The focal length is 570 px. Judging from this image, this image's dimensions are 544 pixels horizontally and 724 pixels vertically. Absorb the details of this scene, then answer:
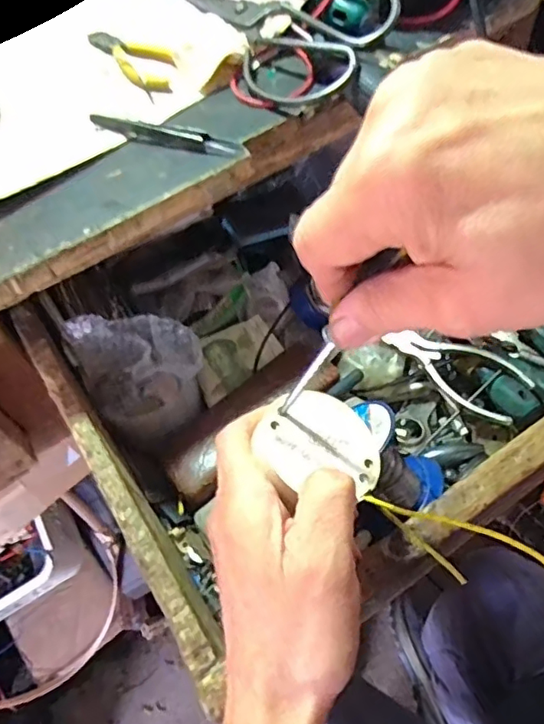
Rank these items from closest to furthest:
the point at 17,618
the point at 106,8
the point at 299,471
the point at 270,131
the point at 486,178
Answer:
the point at 486,178, the point at 299,471, the point at 270,131, the point at 106,8, the point at 17,618

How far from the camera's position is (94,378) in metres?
0.424

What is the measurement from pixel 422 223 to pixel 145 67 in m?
0.318

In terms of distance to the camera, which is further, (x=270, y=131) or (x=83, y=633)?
(x=83, y=633)

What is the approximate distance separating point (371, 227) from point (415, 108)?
0.034 metres

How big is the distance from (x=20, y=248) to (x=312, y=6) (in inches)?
10.15

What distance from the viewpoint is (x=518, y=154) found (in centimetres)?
14.6

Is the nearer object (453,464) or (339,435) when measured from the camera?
(339,435)

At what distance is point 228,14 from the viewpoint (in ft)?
1.322

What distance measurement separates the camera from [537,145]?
0.479 feet

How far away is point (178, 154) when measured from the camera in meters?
0.352

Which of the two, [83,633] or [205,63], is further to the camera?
[83,633]

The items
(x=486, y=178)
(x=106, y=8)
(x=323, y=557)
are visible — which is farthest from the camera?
(x=106, y=8)

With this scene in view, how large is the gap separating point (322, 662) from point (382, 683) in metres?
0.822

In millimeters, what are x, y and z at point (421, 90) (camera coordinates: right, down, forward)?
(42, -76, 159)

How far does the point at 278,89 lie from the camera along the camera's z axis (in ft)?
1.268

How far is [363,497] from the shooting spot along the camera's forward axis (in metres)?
0.270

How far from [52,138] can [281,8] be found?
178 mm

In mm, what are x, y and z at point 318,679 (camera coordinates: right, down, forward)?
(18, 123, 219)

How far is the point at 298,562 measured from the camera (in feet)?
0.729

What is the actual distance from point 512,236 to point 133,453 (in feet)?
1.088

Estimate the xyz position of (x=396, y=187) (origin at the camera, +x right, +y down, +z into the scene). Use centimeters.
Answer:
(3.4, -4.8, 15.4)

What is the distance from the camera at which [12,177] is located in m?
0.350
